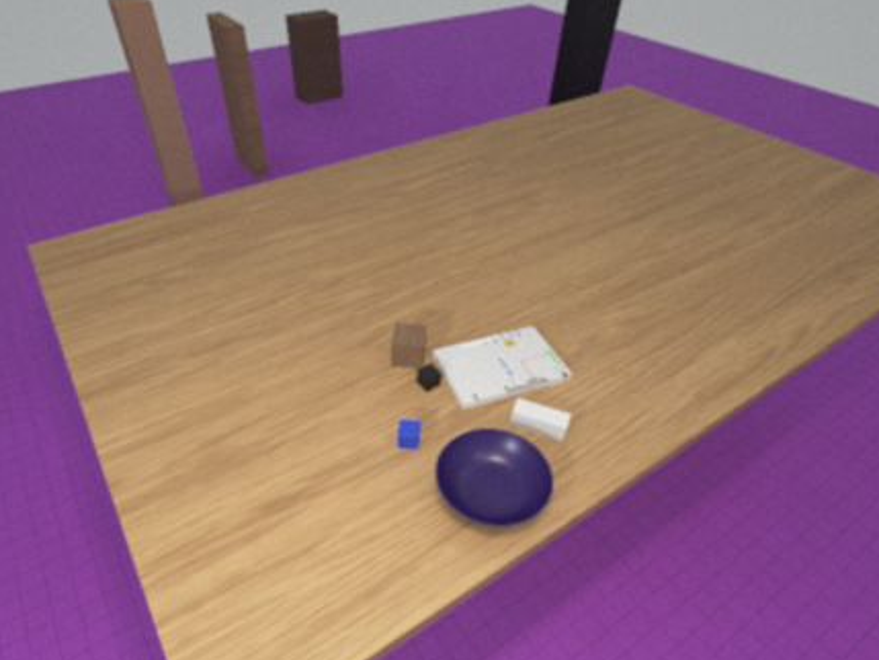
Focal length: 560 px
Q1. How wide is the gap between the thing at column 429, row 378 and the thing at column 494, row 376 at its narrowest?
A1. 1.4 cm

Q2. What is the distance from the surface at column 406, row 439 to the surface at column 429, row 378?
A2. 12.3 cm

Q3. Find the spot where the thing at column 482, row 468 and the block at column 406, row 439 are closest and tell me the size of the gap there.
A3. 4.0 cm

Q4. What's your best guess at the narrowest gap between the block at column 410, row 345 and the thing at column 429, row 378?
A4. 1.8 cm

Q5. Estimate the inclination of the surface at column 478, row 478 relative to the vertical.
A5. 89°

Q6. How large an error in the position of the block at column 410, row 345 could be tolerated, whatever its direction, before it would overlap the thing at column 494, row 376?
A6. 1.2 cm

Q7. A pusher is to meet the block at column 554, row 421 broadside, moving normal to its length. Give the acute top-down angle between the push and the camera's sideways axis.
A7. 72°

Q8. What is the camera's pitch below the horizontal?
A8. 40°

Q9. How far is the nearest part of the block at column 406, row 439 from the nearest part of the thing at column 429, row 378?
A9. 8.5 cm

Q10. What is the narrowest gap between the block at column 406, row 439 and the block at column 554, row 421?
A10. 13.6 cm

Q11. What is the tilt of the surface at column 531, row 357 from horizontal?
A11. 0°

